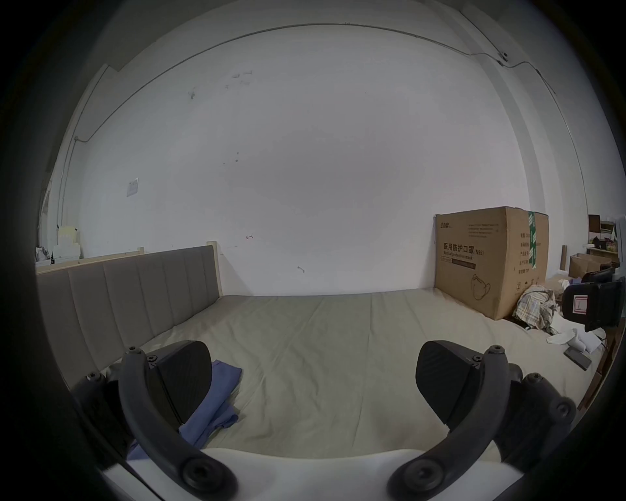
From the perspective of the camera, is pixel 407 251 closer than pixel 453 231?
No

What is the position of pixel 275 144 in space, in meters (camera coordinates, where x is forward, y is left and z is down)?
(1.081, 0.252, -0.704)

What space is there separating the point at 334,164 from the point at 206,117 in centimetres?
114.8

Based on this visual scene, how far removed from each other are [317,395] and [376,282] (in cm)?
87.8

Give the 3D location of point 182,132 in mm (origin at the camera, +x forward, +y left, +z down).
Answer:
(1112, 1132, -1028)

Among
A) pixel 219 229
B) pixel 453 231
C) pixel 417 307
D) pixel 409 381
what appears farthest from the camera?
pixel 219 229

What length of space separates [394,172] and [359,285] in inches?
29.98

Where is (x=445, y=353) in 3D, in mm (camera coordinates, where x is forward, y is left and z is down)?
(58, -57, 44)

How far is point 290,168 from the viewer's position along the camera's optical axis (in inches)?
43.01

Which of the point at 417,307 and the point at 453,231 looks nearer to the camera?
the point at 417,307

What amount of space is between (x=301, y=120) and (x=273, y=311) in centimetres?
120.3

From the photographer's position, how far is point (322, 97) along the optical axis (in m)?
1.02

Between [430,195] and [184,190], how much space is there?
1789 millimetres

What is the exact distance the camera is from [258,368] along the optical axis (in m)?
0.46

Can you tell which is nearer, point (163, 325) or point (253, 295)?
point (163, 325)

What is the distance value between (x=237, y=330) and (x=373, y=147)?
1.27 metres

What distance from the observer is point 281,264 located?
1160mm

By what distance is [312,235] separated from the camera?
44.39 inches

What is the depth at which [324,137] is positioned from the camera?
3.451 feet

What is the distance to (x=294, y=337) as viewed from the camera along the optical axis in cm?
64.5

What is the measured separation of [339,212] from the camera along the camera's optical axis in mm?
1101

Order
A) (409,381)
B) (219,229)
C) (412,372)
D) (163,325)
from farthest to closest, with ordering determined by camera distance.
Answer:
(219,229) > (163,325) > (412,372) > (409,381)

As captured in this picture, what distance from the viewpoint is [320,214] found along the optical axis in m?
1.11
